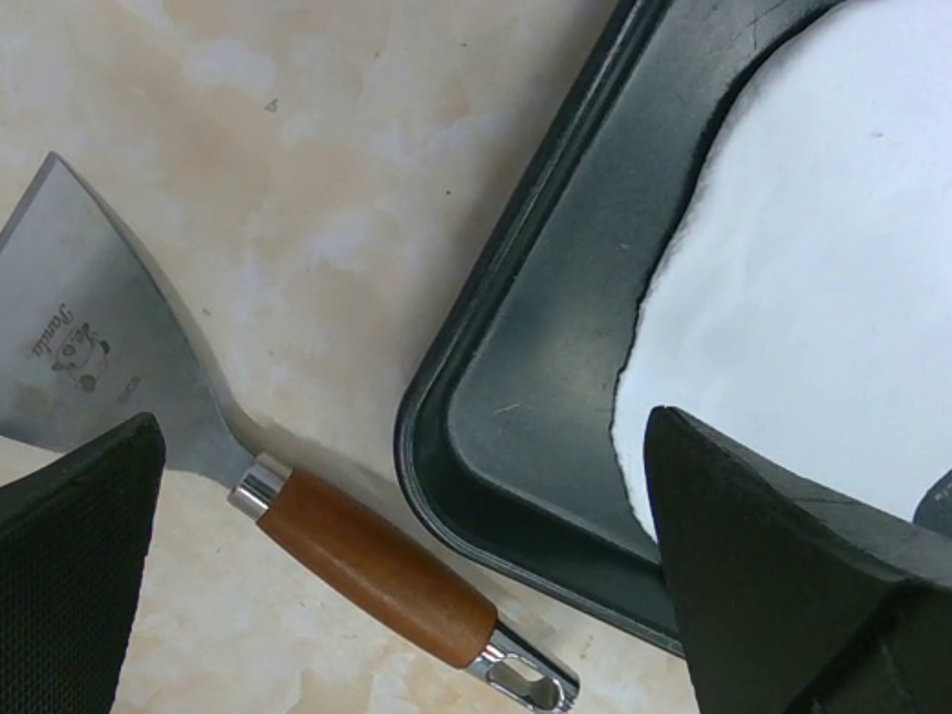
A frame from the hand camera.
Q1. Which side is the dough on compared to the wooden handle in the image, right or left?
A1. right

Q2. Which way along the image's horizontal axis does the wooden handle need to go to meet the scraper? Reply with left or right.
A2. left

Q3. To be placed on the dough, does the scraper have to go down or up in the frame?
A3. up

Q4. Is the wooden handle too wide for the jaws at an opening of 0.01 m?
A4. yes

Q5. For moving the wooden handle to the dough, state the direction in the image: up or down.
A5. up

